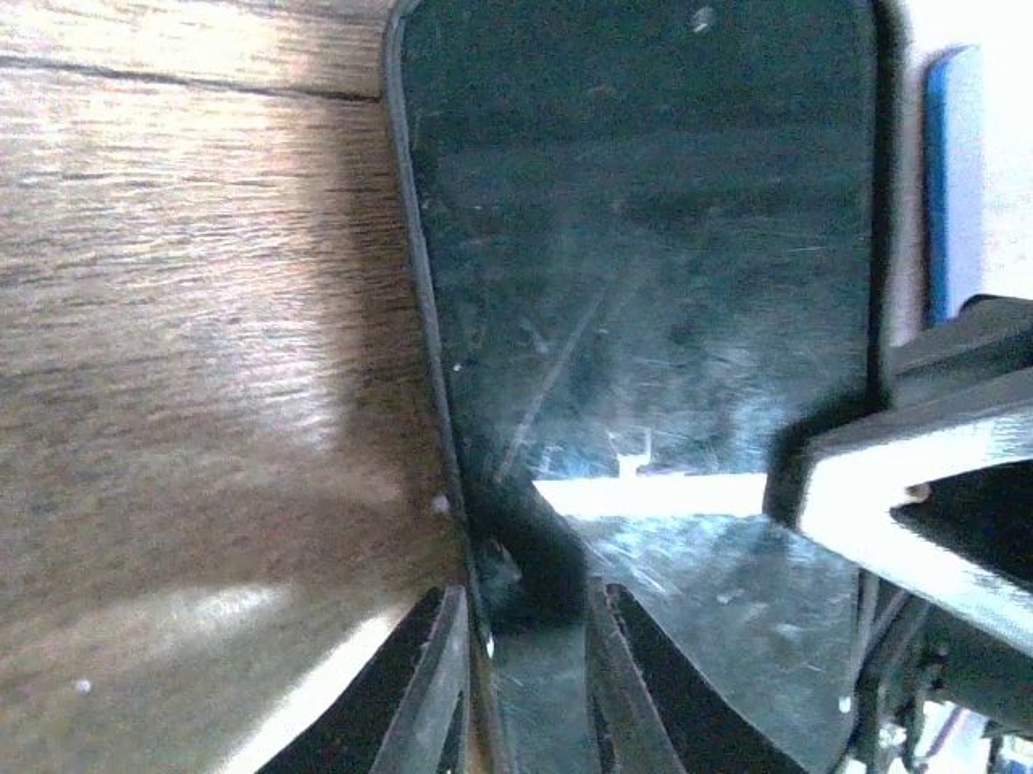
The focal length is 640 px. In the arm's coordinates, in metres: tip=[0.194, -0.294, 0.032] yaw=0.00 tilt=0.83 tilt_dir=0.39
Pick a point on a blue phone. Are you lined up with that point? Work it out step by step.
Blue phone: at (953, 87)
Where the gripper would land, going straight down: (495, 607)
Error right in the picture ~ 0.265 m
Error up in the picture ~ 0.135 m
Picture right, in the arm's axes = (cos(yaw), sin(yaw)) = (cos(0.00), sin(0.00)) = (1.000, 0.000)
Picture up, in the arm's axes = (-sin(yaw), cos(yaw)) = (0.000, 1.000)
Move = error right * picture right + error up * picture up = 0.265 * (1.000, 0.000) + 0.135 * (0.000, 1.000) = (0.265, 0.135) m
Goal = tip + move = (0.194, -0.294) + (0.265, 0.135) = (0.459, -0.159) m
Length of the move = sqrt(0.265**2 + 0.135**2) = 0.297 m
Lined up (within 0.02 m)? 0.297 >= 0.02, so no
